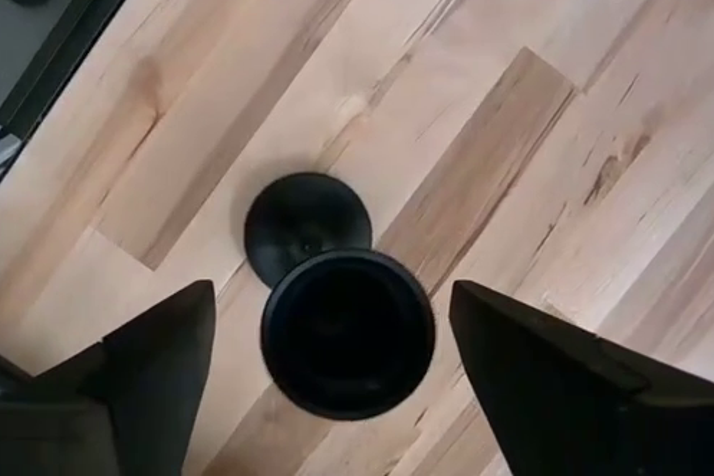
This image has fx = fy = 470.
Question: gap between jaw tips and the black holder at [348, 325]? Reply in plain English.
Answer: Measured at the fingertips, my distance to the black holder at [348, 325] is 14 millimeters.

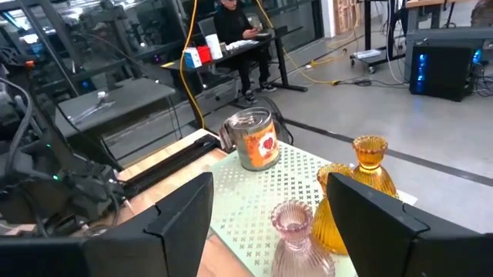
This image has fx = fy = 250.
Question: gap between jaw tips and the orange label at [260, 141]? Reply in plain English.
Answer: Measured at the fingertips, my distance to the orange label at [260, 141] is 309 millimeters.

